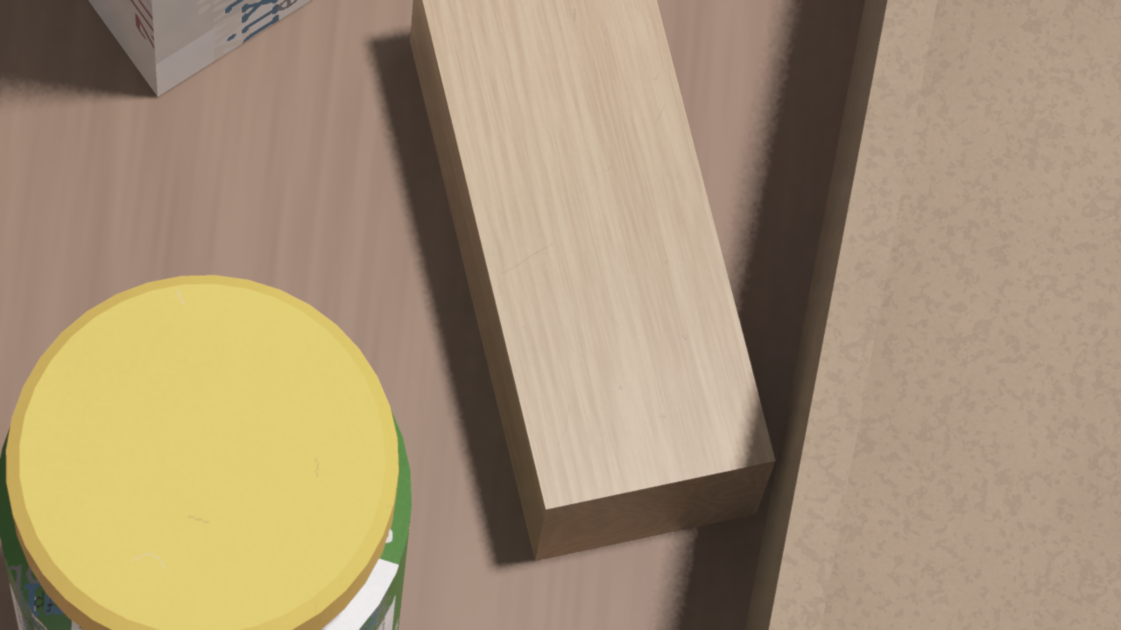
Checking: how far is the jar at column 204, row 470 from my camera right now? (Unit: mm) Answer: 684 mm.
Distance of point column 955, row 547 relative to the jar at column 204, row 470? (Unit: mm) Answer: 184 mm.
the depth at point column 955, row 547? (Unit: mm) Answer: 822 mm.
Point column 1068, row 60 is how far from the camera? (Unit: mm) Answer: 852 mm.
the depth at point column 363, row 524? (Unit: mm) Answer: 683 mm.
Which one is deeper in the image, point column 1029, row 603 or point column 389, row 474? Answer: Point column 1029, row 603.
